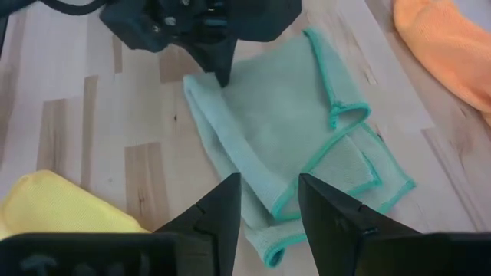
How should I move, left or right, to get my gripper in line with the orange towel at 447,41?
right

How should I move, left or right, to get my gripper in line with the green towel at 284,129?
right

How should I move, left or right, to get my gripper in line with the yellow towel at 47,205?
left

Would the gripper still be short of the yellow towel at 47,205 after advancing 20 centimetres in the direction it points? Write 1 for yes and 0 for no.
0

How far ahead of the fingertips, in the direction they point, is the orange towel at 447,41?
22.8 centimetres

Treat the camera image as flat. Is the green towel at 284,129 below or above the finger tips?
above

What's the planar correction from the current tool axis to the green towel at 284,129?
right by 3.0 centimetres / down by 2.9 centimetres

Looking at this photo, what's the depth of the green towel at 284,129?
27.3 centimetres

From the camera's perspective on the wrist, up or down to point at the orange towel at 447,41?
up

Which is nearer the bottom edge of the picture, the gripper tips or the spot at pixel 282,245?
the spot at pixel 282,245

